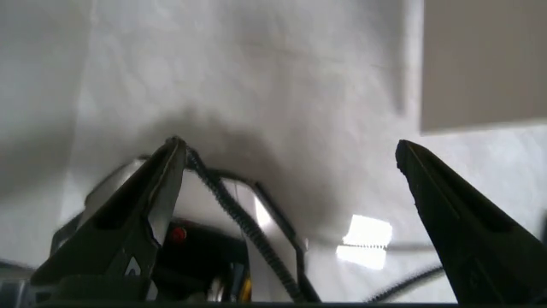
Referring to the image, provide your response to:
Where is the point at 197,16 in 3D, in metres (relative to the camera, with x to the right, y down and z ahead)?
(-0.200, -0.360, 0.734)

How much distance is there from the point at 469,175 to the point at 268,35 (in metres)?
0.569

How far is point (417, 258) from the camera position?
64.2cm

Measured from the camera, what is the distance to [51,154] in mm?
753

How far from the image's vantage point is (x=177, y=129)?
74.1 centimetres

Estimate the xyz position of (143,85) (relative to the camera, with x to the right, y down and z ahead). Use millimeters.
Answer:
(-355, -184, 761)

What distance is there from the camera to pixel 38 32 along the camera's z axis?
0.646 metres

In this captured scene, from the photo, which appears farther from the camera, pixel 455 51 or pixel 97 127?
pixel 97 127

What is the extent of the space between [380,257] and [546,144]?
426 mm

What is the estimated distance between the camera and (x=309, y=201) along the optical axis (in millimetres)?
682

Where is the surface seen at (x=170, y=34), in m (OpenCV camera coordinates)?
(-0.276, -0.319, 0.748)

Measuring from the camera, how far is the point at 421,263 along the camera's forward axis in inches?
25.18

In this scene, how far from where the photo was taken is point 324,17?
26.31 inches

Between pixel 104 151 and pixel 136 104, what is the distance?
0.545 ft

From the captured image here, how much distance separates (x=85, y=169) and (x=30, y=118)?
194mm

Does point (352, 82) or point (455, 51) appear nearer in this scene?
point (455, 51)

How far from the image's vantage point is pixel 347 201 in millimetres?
665

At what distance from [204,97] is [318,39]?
1.045 feet

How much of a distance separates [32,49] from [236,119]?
49.5cm

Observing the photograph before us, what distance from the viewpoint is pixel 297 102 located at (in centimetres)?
67.9

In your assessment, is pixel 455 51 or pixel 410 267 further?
pixel 410 267
